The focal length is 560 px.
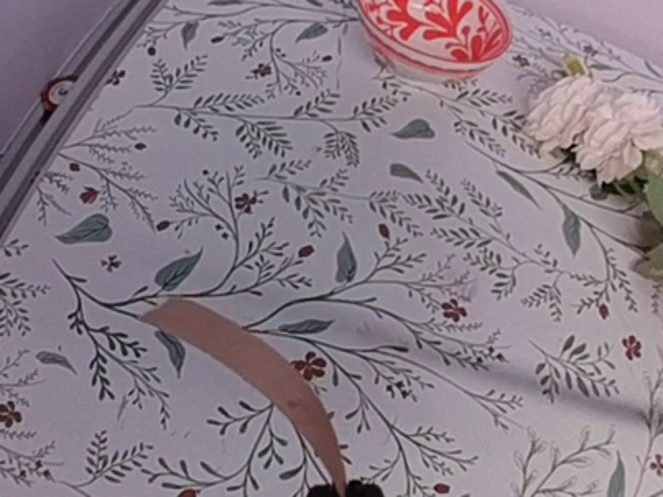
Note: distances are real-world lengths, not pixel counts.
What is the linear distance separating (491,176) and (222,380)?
22.3cm

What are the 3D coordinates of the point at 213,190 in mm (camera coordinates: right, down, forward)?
(-72, -35, 333)

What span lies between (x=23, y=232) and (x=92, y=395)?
0.109 metres

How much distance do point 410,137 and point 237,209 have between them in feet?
0.432

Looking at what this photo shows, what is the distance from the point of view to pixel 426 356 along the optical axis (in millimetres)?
304

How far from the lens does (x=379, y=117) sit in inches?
15.01

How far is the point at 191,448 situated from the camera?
0.855 ft

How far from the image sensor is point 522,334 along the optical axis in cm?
31.9

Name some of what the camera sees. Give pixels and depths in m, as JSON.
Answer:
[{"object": "red-patterned bowl", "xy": [433, 13], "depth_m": 0.410}]

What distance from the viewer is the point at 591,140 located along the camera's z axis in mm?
355

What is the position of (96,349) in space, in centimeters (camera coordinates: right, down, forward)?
(-12.4, 5.4, 27.6)

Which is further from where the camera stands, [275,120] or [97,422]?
[275,120]

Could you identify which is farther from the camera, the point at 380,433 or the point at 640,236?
the point at 640,236

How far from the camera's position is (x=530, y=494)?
273mm

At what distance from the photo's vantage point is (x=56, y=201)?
0.312 m

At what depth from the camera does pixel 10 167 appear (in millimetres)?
359

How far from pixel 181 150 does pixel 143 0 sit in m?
0.181

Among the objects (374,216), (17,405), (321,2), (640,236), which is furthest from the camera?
(321,2)
